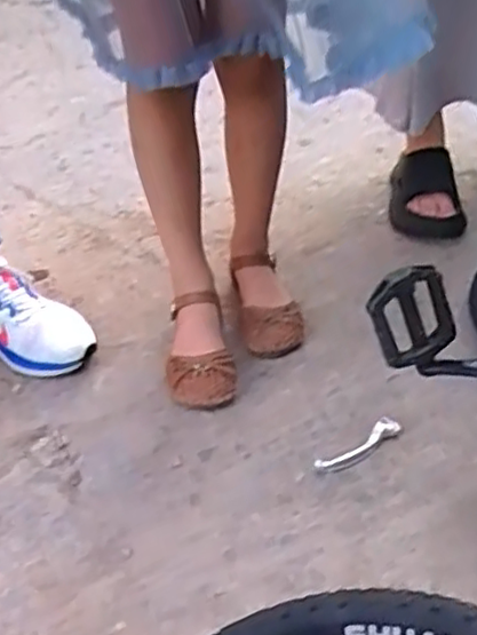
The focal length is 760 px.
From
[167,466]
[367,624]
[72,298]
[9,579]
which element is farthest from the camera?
[72,298]

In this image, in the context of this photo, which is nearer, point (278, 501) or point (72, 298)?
point (278, 501)

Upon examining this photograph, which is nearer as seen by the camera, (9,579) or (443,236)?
(9,579)

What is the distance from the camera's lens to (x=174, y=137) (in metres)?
0.82

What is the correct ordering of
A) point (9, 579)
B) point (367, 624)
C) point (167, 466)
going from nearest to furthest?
point (367, 624) < point (9, 579) < point (167, 466)

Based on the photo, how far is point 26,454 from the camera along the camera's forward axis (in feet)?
2.87

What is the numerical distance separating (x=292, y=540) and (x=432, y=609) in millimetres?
248

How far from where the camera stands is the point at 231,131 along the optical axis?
2.951 ft

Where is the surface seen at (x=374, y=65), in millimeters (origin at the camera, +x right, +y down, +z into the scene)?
(130, -239, 725)

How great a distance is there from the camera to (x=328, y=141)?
58.20 inches

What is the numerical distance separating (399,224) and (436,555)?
1.953 ft

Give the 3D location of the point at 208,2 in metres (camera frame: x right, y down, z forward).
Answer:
(-0.030, -0.322, 0.784)

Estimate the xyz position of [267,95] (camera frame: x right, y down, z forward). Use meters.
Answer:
(0.032, -0.248, 0.852)

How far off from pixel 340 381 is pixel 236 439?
165 millimetres

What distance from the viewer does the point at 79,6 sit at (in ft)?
2.73

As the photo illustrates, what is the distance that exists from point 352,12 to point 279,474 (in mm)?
487

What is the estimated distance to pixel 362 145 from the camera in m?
1.46

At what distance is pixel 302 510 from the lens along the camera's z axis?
31.01 inches

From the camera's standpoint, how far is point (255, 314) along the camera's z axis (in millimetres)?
1007

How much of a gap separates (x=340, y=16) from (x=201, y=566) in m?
0.56

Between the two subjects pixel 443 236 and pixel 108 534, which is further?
pixel 443 236

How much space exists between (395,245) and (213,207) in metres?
0.30

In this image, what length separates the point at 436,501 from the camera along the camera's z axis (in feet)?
2.58
